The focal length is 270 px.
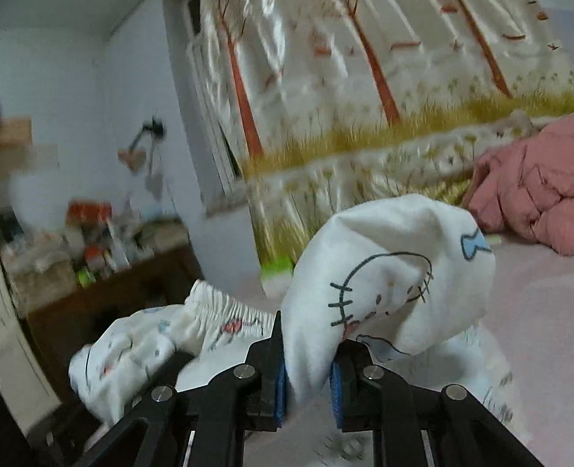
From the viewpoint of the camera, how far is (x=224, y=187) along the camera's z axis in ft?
4.574

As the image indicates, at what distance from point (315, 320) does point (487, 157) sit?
795 mm

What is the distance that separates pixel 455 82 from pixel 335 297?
919 millimetres

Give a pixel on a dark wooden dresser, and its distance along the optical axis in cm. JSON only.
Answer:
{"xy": [109, 296], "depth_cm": 87.5}

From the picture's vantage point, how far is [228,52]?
91.8cm

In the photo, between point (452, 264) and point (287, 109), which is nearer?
point (452, 264)

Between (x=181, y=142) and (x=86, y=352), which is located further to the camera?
(x=181, y=142)

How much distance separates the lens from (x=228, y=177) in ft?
4.533

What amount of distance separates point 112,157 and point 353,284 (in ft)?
6.355

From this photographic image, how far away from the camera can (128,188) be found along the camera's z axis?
4.949ft

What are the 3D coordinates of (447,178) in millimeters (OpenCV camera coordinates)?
(510, -185, 753)

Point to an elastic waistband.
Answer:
[224,309]

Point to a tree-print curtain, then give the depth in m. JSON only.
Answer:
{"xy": [352, 83], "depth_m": 0.838}

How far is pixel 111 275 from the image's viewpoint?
905mm

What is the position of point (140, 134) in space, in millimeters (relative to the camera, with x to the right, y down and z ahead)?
(-784, -529, 1226)

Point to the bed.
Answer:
(573, 327)

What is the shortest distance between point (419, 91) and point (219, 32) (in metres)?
0.863

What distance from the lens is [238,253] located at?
1239mm

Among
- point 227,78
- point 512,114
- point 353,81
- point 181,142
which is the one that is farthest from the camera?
point 181,142

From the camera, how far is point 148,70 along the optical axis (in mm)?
1257

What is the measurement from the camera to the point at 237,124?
952 mm

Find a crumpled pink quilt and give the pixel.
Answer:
(573, 189)
